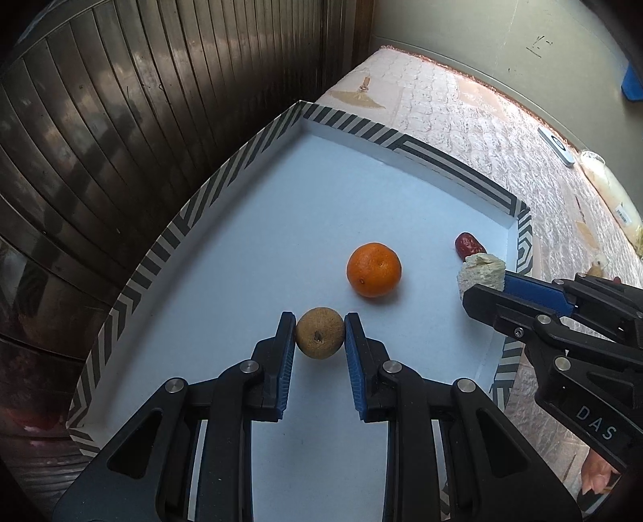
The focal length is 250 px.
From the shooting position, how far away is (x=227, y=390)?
0.066 meters

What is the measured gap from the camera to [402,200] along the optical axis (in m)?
0.186

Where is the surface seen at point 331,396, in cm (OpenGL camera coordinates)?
(0.8, -7.7, -12.8)

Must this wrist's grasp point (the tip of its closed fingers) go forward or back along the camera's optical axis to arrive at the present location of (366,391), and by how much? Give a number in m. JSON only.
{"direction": "back", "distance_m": 0.059}

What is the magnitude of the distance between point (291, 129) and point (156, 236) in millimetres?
197

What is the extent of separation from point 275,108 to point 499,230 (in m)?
0.406

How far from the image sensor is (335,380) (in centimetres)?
13.2

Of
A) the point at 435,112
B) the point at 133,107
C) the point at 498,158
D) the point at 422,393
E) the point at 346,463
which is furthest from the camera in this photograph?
the point at 435,112

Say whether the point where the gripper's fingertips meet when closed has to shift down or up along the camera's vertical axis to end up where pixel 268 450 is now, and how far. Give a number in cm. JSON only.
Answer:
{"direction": "down", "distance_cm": 7.5}

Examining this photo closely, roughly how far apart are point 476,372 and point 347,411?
0.302ft

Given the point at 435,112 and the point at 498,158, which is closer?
the point at 498,158

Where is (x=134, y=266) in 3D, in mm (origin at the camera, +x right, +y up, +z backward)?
(-208, -4, -226)

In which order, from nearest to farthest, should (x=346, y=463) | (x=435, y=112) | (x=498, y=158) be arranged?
1. (x=346, y=463)
2. (x=498, y=158)
3. (x=435, y=112)

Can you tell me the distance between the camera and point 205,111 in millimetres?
239

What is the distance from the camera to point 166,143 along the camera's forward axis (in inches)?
8.19

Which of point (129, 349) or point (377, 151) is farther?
point (377, 151)

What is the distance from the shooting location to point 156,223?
0.241 m

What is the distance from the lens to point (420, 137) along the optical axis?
22.8 centimetres

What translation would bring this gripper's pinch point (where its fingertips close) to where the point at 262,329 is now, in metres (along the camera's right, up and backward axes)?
(-0.033, -0.005, -0.013)

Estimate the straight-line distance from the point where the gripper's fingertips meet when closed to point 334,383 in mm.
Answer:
37

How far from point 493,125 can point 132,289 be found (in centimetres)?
47.2

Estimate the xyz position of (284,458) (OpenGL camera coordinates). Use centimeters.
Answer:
(-2.0, -11.5, -11.1)

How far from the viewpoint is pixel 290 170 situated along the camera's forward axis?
0.196 meters

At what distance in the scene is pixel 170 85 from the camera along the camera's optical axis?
169 mm

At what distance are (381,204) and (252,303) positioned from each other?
120 millimetres

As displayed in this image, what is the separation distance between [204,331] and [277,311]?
4.9cm

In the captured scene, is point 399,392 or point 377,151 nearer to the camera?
point 399,392
